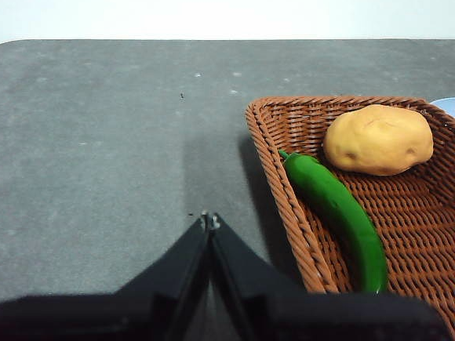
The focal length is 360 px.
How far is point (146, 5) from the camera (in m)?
0.707
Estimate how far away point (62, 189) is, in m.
0.326
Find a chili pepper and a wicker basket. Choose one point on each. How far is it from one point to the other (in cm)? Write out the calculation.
Chili pepper: pixel (325, 194), depth ≈ 27.0 cm
Wicker basket: pixel (410, 204), depth ≈ 30.3 cm
Offset in the image plane ≈ 8.3 cm
Depth offset = 30.3 − 27.0 = 3.3 cm
Straight-line distance = √(offset in the image plane² + depth offset²) = √(8.3² + 3.3²) = 8.9 cm
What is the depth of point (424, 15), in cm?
78.2
